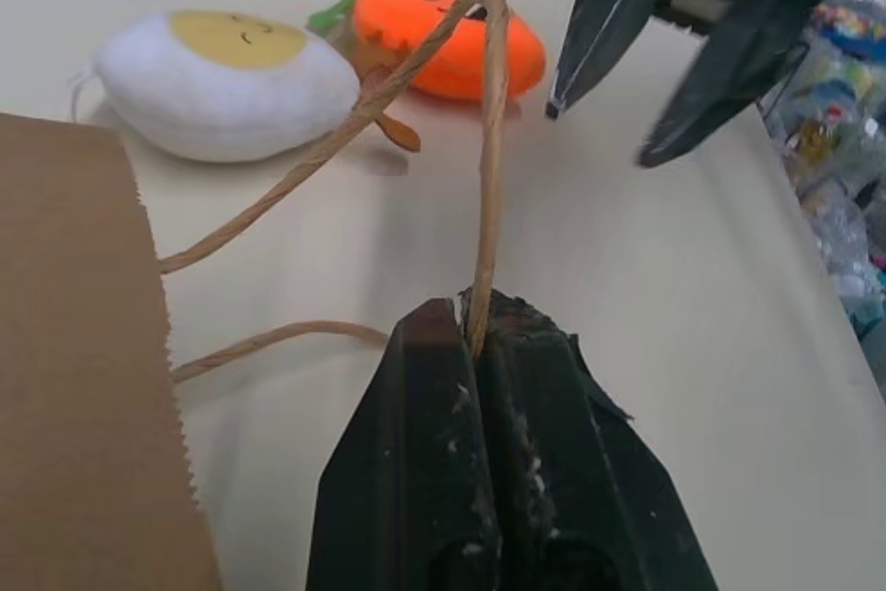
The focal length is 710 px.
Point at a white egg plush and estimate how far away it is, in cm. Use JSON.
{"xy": [221, 87], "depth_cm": 23.6}
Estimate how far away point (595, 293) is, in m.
0.256
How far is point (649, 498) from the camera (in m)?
0.063
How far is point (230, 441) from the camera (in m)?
0.187
